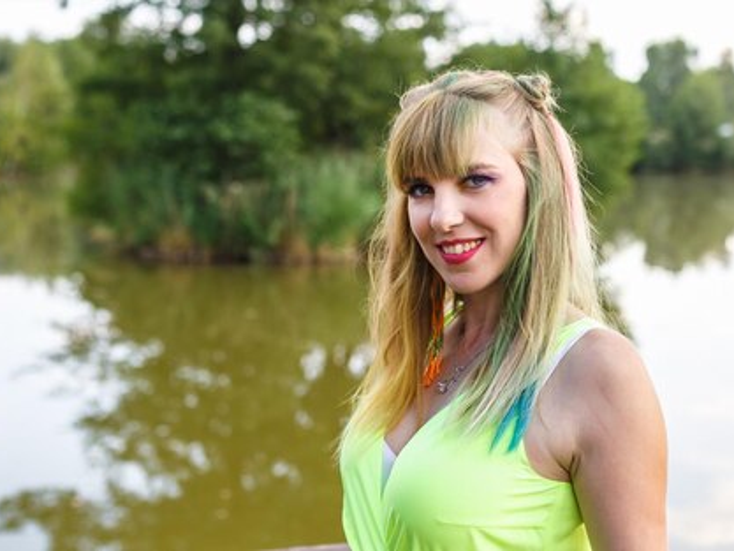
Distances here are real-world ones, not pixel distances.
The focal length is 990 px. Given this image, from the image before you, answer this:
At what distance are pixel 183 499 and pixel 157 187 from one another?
9.19 metres

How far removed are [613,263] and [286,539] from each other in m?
10.3

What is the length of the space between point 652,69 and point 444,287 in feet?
213

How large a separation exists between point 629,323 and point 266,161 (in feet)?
19.6

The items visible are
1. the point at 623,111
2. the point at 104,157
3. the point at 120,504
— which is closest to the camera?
the point at 120,504

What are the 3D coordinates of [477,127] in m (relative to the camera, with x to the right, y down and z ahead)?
(0.15, -0.19, 1.30)

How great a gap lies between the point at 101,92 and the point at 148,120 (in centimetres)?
206

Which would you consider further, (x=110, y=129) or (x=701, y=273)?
(x=110, y=129)

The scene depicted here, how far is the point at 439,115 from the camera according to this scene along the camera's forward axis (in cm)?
133

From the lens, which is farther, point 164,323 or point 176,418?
point 164,323

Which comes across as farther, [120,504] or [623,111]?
[623,111]

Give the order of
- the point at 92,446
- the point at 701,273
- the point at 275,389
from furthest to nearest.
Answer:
1. the point at 701,273
2. the point at 275,389
3. the point at 92,446

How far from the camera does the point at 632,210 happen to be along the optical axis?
24510 millimetres

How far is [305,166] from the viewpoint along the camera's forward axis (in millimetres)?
13386

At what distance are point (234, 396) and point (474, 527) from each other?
5.77 meters

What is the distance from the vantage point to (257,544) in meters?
4.42

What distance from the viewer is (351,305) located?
1041 centimetres

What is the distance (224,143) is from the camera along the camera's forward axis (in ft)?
44.2

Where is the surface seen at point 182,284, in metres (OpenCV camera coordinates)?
(-2.20, 0.10, 11.77)

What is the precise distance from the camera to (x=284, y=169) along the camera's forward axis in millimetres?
13376

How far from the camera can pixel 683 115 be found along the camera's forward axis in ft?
163

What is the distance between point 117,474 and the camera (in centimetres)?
534

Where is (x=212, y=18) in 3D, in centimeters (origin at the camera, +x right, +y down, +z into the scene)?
(-215, -356, 1373)
